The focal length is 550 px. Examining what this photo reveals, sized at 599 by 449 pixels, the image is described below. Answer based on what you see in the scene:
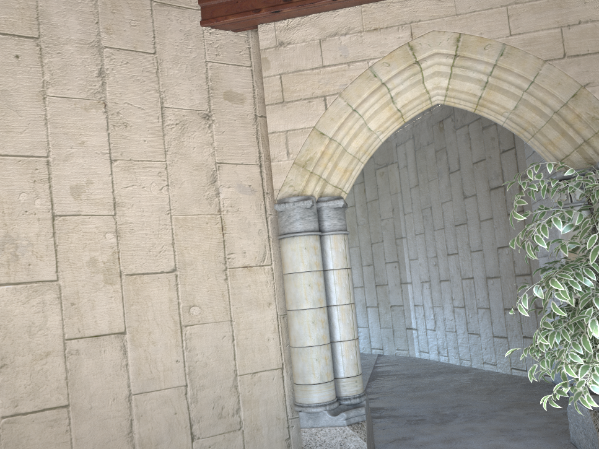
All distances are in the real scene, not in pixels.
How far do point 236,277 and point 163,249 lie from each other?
50 centimetres

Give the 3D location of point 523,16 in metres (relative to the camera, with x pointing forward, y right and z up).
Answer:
(3.38, 1.34, 1.24)

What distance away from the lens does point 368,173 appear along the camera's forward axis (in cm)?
889

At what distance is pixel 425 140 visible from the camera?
7.52 metres

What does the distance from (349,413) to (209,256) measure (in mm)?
1296

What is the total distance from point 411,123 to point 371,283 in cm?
263

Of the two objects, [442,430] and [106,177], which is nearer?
[106,177]

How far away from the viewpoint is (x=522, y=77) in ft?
11.0

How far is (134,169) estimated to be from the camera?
3249 millimetres

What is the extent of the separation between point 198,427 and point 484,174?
4.53m

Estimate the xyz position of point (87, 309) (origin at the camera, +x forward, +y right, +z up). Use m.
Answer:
(2.99, -1.17, -0.47)

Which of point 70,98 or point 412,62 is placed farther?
point 412,62

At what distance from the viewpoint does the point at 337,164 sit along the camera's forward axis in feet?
11.9

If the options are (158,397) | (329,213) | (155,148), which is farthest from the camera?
(329,213)

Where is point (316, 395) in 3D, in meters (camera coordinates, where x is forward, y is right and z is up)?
(3.33, 0.11, -1.05)

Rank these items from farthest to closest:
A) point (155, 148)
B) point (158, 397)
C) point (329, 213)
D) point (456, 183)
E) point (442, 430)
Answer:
point (456, 183) > point (442, 430) > point (329, 213) > point (155, 148) > point (158, 397)

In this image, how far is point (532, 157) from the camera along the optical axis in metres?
5.45

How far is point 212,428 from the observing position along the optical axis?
10.7ft

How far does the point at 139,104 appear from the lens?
333 centimetres

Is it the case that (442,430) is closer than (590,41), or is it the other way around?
(590,41)

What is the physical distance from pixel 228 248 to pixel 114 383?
1050 millimetres

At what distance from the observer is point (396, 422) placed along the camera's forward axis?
14.8 ft

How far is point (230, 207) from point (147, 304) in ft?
2.68
